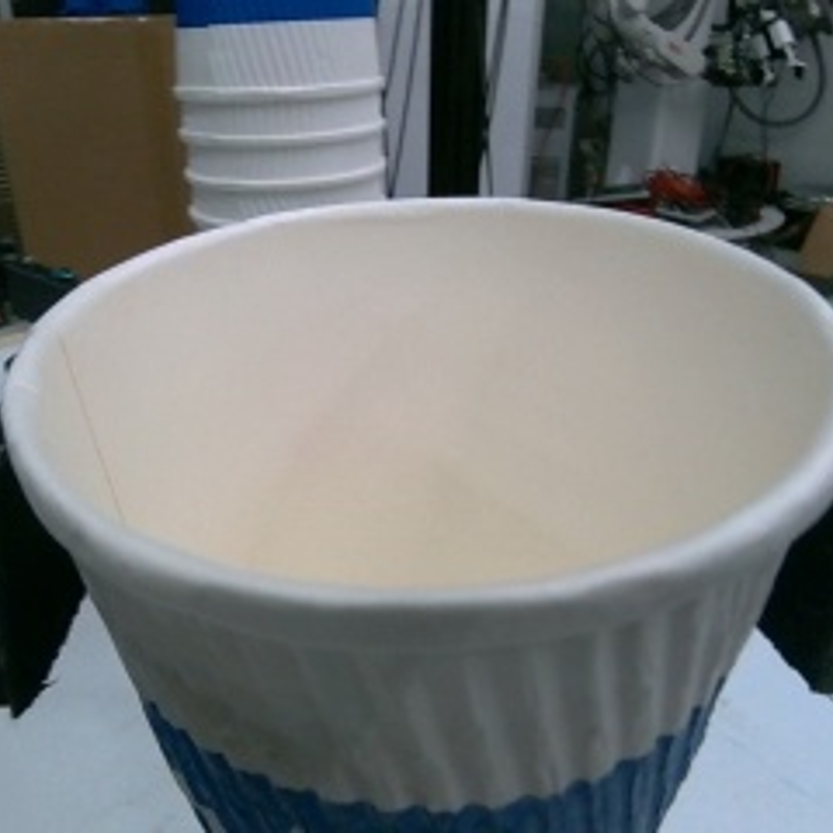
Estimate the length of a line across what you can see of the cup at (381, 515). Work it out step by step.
Actual size ≈ 5.8 cm
Opposite edges: (39, 515), (817, 515)
Apparent size = 817 - 39 = 778 px
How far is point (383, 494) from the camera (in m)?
0.121
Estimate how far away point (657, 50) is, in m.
2.537
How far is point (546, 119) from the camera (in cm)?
289.3
